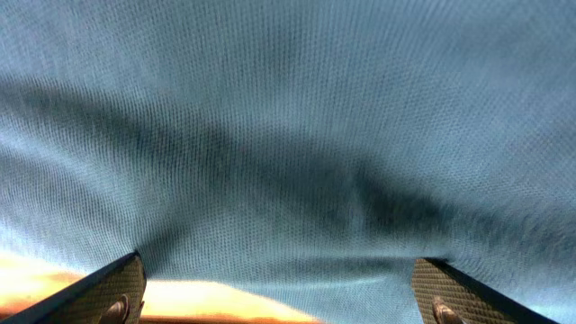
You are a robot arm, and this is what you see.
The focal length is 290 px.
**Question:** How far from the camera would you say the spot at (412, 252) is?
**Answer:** approximately 98mm

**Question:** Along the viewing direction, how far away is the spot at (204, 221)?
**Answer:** approximately 95mm

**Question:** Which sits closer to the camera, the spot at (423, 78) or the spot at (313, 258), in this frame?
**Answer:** the spot at (423, 78)

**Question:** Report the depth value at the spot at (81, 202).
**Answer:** approximately 95mm

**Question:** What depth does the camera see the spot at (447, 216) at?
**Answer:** approximately 93mm

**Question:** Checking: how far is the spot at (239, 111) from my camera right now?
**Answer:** approximately 79mm

